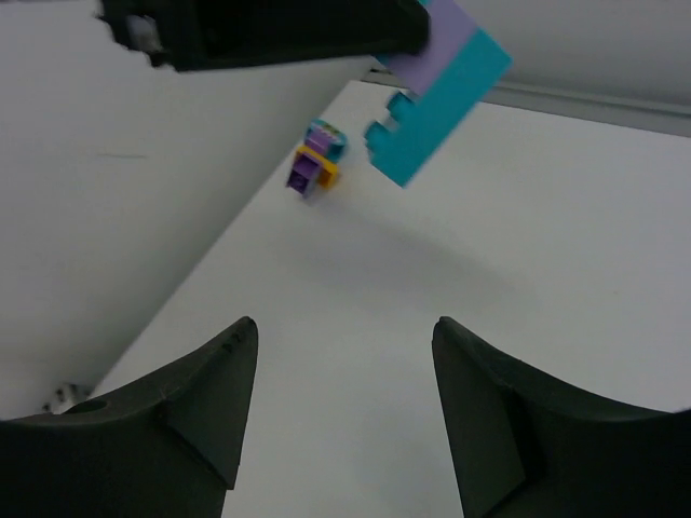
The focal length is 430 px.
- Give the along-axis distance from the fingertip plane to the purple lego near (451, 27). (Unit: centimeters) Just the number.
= 8.0
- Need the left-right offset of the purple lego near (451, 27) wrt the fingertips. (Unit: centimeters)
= right 3.9
